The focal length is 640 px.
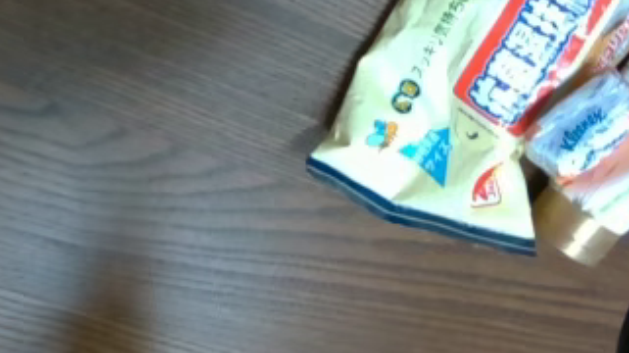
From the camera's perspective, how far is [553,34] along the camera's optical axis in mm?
334

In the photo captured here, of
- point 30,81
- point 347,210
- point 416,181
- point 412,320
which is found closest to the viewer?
point 30,81

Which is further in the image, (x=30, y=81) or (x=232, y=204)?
(x=232, y=204)

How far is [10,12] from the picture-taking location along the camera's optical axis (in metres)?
0.303

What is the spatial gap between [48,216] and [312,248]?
0.505 feet

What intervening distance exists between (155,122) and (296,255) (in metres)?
0.118

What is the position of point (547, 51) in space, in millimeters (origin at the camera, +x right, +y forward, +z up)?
(123, 337, 66)

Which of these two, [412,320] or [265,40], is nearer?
[265,40]

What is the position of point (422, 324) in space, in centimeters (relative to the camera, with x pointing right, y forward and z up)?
(6.9, 42.8, -9.4)

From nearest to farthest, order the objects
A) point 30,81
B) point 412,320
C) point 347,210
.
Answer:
point 30,81 → point 347,210 → point 412,320

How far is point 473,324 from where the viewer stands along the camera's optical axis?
435 mm

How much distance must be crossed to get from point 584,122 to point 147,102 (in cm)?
23.5

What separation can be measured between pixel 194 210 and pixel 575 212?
21.4 cm

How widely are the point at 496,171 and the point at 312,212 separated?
0.107 meters

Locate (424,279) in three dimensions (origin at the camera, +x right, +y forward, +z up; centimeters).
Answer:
(6.8, 41.3, -6.3)

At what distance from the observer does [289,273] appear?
1.295ft

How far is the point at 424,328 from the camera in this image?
0.430 m

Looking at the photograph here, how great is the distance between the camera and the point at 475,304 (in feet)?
1.405

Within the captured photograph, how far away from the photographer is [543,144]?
356mm

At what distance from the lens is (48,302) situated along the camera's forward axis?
1.237 feet

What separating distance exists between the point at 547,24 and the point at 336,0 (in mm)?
111

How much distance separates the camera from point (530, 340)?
0.448 meters

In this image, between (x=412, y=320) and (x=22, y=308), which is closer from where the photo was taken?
(x=22, y=308)
